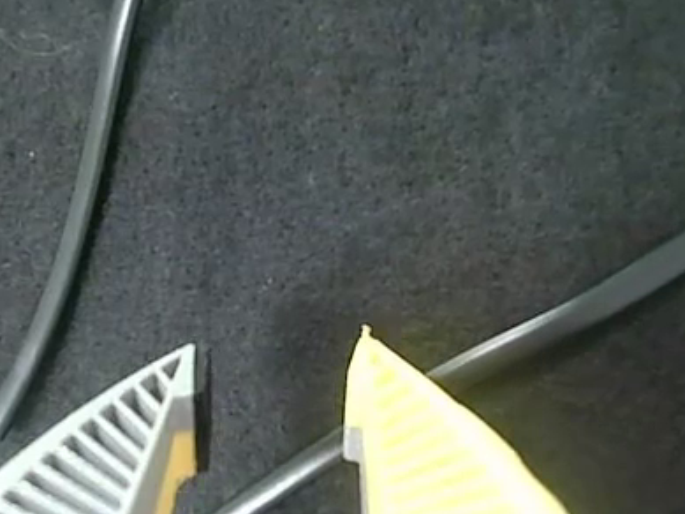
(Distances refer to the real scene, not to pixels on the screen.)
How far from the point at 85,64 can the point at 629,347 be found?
10.3cm

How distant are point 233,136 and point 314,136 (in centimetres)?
1.4

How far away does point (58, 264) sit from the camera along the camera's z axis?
14.2 cm

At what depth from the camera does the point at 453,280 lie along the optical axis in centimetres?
13.0

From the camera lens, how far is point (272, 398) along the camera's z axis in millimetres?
136

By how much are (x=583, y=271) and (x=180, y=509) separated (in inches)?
3.06

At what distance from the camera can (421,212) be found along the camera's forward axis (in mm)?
131

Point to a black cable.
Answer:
[543, 331]

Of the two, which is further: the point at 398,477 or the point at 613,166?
the point at 613,166

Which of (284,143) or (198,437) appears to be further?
(284,143)

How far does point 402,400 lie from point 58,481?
0.143 ft

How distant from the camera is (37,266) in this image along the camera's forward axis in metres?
0.144

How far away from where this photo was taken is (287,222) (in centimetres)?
13.5

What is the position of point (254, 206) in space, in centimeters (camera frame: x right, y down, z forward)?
(-1.5, -0.9, 13.6)

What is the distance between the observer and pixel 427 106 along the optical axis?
0.430 feet

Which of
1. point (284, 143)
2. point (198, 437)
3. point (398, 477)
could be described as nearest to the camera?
point (398, 477)

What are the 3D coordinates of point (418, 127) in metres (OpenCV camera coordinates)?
(0.012, -0.021, 0.131)

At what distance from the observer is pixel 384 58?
132 mm
